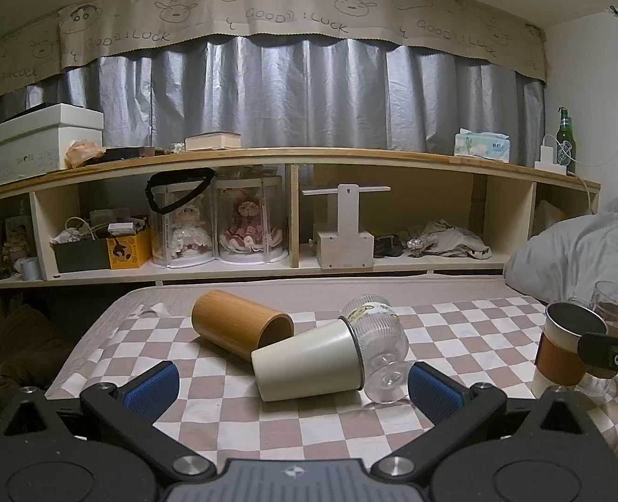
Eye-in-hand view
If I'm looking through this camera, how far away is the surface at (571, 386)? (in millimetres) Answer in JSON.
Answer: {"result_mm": 284}
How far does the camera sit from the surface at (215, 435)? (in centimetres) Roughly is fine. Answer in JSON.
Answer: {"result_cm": 29}
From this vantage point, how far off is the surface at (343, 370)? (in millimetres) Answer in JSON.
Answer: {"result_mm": 322}
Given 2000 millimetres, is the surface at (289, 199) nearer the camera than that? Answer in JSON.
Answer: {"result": true}
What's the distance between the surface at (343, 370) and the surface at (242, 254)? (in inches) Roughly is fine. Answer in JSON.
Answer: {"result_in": 24}
